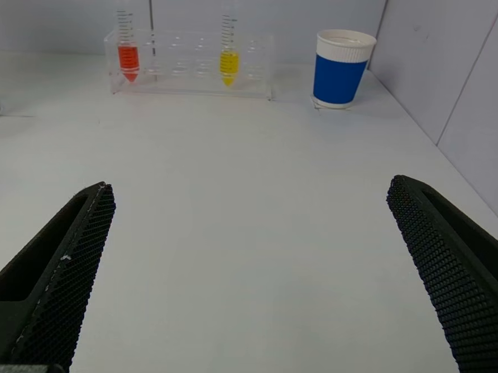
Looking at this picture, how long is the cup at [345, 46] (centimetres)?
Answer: About 10.8 cm, I think.
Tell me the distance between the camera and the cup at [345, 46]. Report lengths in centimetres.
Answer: About 45.4 cm.
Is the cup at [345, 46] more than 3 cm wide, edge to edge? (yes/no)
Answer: yes
